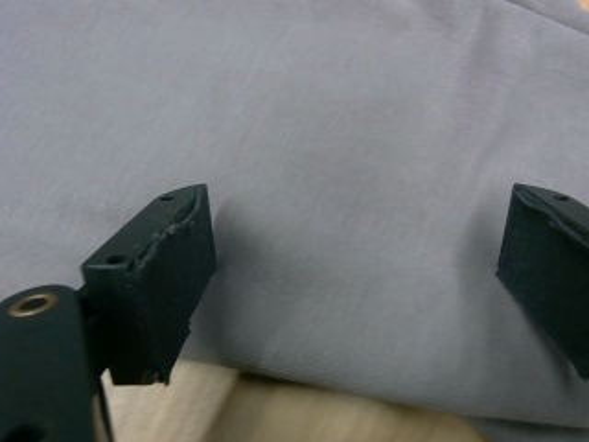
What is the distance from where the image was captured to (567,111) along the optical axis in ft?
0.394

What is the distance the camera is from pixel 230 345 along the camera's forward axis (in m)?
0.098

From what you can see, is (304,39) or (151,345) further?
(304,39)

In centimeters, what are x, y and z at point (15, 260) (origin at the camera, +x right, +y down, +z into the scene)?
(-8.0, 1.1, 12.2)

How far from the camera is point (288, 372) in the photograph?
0.095 meters

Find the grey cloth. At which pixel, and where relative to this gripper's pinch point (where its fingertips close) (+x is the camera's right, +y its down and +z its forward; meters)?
(356,185), offset (0.004, -0.006, 0.014)

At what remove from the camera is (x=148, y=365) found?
74 millimetres

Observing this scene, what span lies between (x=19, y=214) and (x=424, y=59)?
0.444 feet

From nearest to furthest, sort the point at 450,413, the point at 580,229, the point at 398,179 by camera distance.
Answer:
1. the point at 580,229
2. the point at 450,413
3. the point at 398,179

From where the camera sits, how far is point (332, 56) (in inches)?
5.18

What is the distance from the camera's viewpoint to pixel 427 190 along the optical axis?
0.117 metres

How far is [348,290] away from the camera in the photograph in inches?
3.80

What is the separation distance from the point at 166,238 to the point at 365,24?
100mm

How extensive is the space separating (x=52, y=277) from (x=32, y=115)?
6.0cm

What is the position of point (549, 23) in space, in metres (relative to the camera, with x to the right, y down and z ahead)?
(0.086, -0.067, 0.126)

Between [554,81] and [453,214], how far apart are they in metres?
0.066

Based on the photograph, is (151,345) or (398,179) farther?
(398,179)

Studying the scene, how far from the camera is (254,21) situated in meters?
0.138
